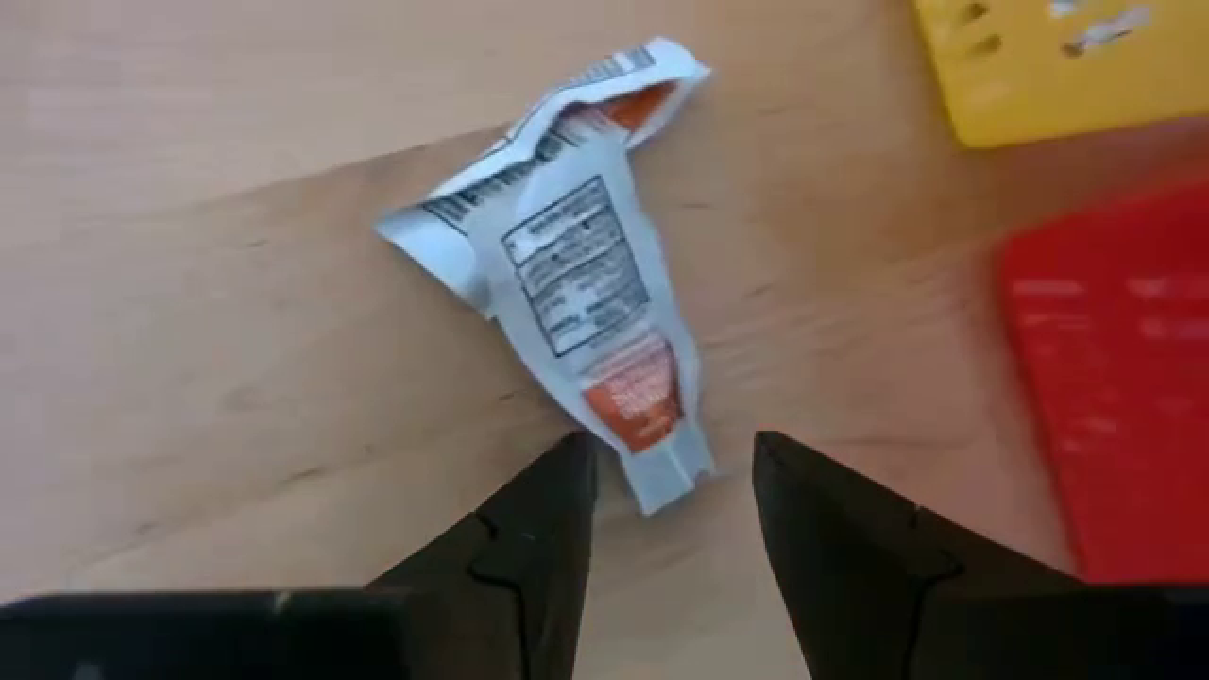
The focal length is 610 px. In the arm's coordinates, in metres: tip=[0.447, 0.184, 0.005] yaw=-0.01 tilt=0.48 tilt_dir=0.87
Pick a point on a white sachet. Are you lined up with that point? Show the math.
White sachet: at (588, 284)
Going straight down, the gripper lands at: (665, 452)
Offset right in the image ≈ -0.015 m
Offset up in the image ≈ 0.029 m
Image right, in the arm's axes = (cos(yaw), sin(yaw)) = (cos(-0.01), sin(-0.01)) = (1.000, -0.010)
Image up, in the arm's axes = (-sin(yaw), cos(yaw)) = (0.010, 1.000)
Move = offset right × image right + offset up × image up = -0.015 × (1.000, -0.010) + 0.029 × (0.010, 1.000) = (-0.015, 0.029) m
New position = tip + move = (0.447, 0.184) + (-0.015, 0.029) = (0.432, 0.213) m
Length of the move = √((-0.015)² + 0.029²) = 0.033 m
Lined up (within 0.02 m)? 0.033 ≥ 0.02, so no
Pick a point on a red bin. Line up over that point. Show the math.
Red bin: at (1115, 378)
Going straight down, the gripper lands at: (665, 452)
Offset right in the image ≈ 0.077 m
Offset up in the image ≈ 0.013 m
Image right, in the arm's axes = (cos(yaw), sin(yaw)) = (cos(-0.01), sin(-0.01)) = (1.000, -0.010)
Image up, in the arm's axes = (-sin(yaw), cos(yaw)) = (0.010, 1.000)
Move = offset right × image right + offset up × image up = 0.077 × (1.000, -0.010) + 0.013 × (0.010, 1.000) = (0.077, 0.012) m
New position = tip + move = (0.447, 0.184) + (0.077, 0.012) = (0.524, 0.196) m
Length of the move = √(0.077² + 0.012²) = 0.078 m
Lined up already (within 0.02 m)? 0.078 ≥ 0.02, so no
